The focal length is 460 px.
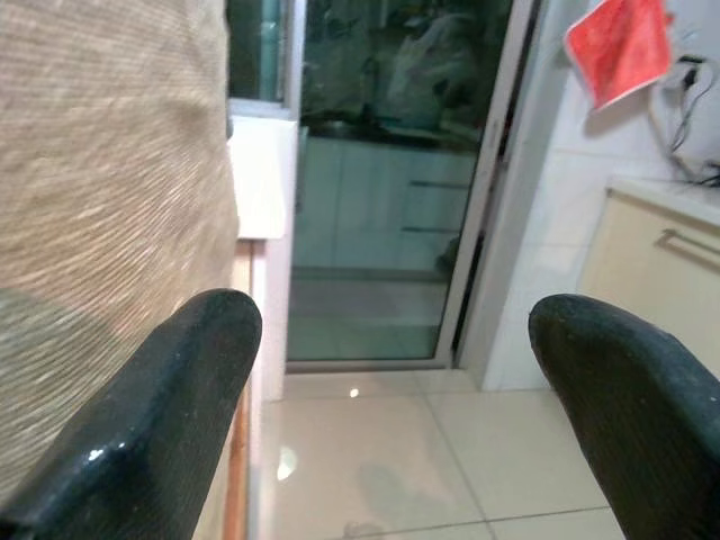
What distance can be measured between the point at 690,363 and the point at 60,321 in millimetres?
118

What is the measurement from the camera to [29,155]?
85 mm

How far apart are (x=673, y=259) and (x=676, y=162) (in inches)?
12.04

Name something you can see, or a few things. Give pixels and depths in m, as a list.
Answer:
- red cloth (620, 44): 1.006 m

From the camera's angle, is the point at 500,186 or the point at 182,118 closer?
the point at 182,118

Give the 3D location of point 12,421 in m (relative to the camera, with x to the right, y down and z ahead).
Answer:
(-0.071, 0.031, 0.093)

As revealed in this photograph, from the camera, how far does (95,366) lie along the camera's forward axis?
0.111 metres

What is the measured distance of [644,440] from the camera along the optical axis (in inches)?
2.65

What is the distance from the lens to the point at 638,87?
1035 mm

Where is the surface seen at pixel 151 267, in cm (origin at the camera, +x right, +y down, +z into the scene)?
(-6.3, -0.1, 13.6)

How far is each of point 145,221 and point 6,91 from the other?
53 millimetres

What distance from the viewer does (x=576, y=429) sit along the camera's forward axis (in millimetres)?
87

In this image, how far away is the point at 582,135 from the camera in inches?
44.51

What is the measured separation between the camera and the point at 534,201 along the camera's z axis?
1191 mm

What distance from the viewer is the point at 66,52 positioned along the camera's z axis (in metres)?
0.092

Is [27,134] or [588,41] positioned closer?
[27,134]

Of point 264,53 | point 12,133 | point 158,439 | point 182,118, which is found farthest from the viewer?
point 264,53

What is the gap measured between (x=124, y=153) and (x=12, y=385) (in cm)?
5.9
